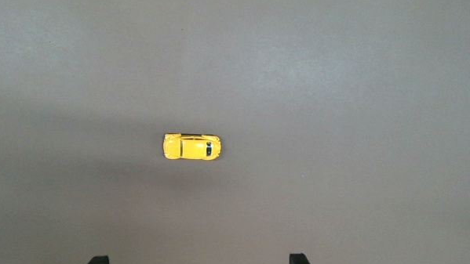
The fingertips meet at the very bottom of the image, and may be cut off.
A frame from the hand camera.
alignment offset from the gripper's centerline to the yellow beetle car (millimetres; use signs: + is right and down): [-57, -19]
the yellow beetle car forward distance from tips along the gripper's pointing direction (millimetres): 376
